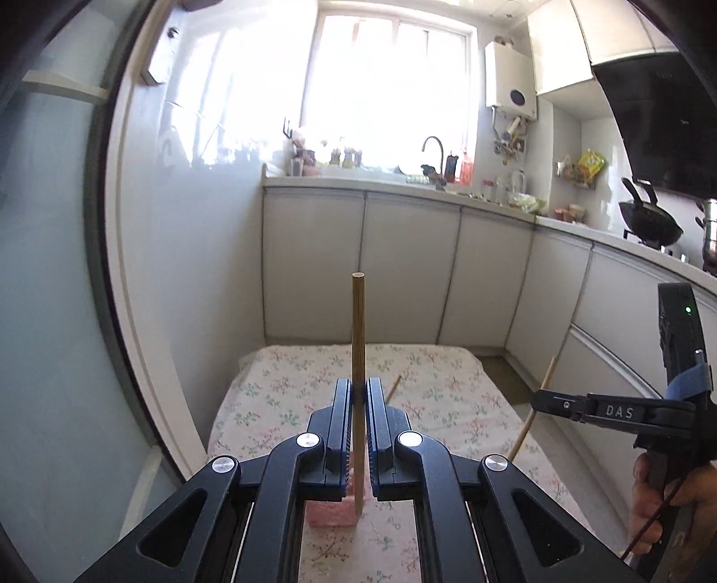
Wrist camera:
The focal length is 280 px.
- How far is point [516, 406] from where the picture was taken?
a. 1009 mm b. 313 mm c. 562 mm d. 1811 mm
- a
- I need to know: is point [278, 112] nearer the camera than point [347, 362] is?
a. No b. Yes
- a
- Less than 800 mm from the camera: is that where point [435, 401] is?
a. No b. Yes
- b
- Work out how far point [166, 396] is from the camera's viewpoint.
a. 119 mm b. 1166 mm c. 546 mm d. 255 mm
- d
